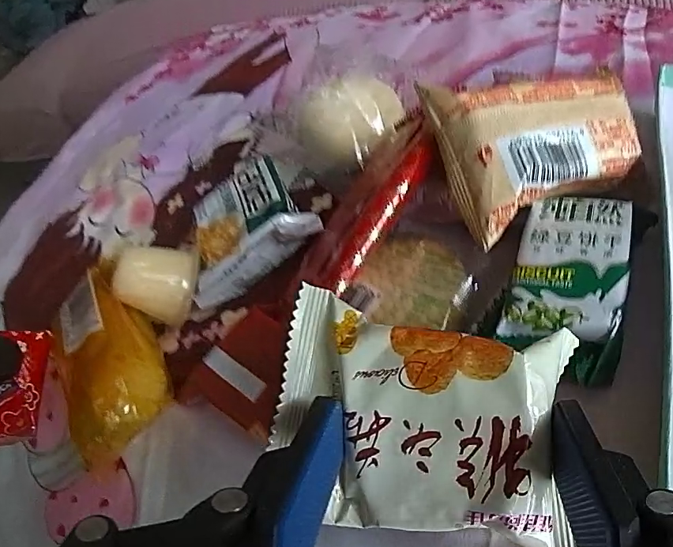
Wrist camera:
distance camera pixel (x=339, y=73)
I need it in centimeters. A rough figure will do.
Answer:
About 24 cm.
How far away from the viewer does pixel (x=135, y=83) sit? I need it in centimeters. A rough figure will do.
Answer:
About 48 cm.
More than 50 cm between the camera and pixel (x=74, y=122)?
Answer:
Yes.
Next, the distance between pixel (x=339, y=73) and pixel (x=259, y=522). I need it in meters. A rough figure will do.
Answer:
About 0.22 m.
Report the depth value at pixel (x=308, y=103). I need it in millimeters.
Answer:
About 245 mm.
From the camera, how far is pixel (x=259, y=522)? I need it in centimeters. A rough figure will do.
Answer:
About 8 cm.
